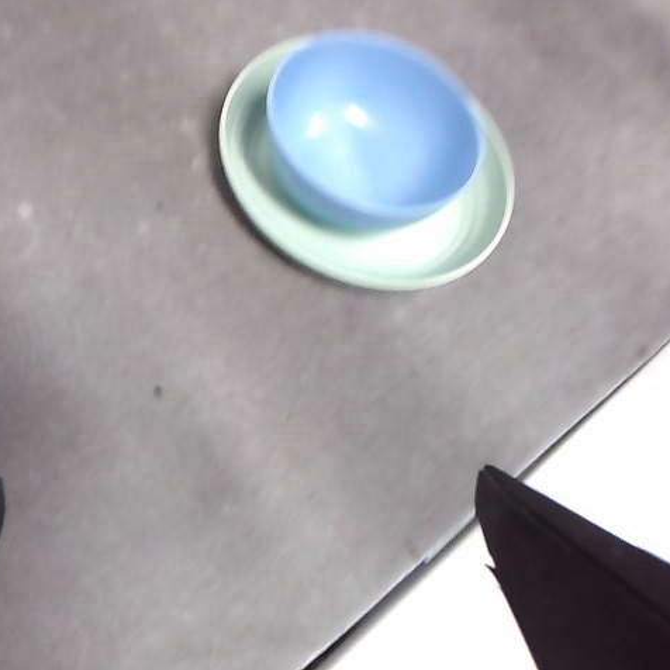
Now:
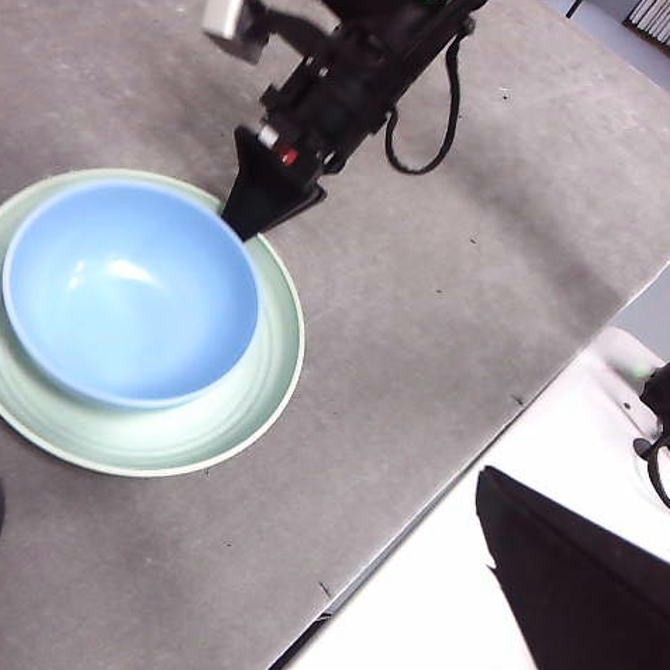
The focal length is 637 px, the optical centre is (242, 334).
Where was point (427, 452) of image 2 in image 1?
[531, 405]
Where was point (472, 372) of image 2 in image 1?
[589, 316]
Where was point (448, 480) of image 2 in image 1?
[553, 438]
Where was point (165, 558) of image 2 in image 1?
[243, 504]
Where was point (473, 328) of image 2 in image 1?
[594, 266]
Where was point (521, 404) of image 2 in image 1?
[643, 355]
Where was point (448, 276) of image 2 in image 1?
[569, 204]
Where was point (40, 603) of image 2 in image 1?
[115, 543]
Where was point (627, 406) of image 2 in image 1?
out of view
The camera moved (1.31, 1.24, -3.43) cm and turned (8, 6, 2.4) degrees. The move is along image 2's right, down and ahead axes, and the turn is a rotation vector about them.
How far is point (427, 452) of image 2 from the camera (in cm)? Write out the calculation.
Same point in image 1: (531, 405)
Lens distortion: small
With the camera's turn undone = (531, 405) rotated by (-8, -6, -2.4) degrees = (464, 481)
Disparity in x = 464 − 427 = 37 px
Pixels from centre = 464 − 242 = 222 px
Depth = (focal length × move right − pixels from centre × move ahead) ÷ disparity = (637 × 1.31 − 222 × (-3.43)) ÷ 37 = (834.47 − (-761.46)) ÷ 37 = 1595.93 ÷ 37 = 43.1 cm
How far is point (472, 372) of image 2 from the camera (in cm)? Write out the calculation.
Same point in image 1: (589, 316)
Lens distortion: small
With the camera's turn undone = (589, 316) rotated by (-8, -6, -2.4) degrees = (509, 391)
Disparity in x = 509 − 472 = 37 px
Pixels from centre = 509 − 242 = 267 px
Depth = (focal length × move right − pixels from centre × move ahead) ÷ disparity = (637 × 1.31 − 267 × (-3.43)) ÷ 37 = (834.47 − (-915.81)) ÷ 37 = 1750.28 ÷ 37 = 47.3 cm
